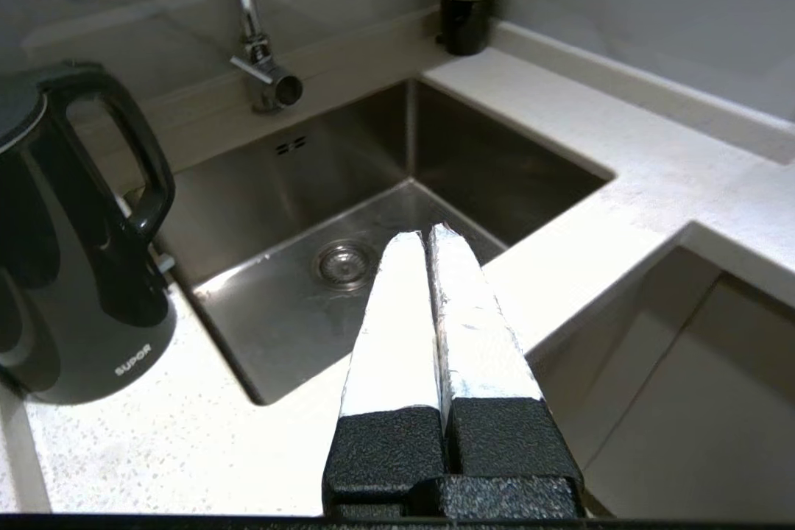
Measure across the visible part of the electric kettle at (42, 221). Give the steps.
Actual size ≈ 26.1 cm
Edges: (42, 68), (42, 403)
Apparent size = 403 − 68 = 335 px
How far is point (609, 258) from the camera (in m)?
0.49
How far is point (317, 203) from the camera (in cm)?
82.5
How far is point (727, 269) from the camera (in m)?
0.53
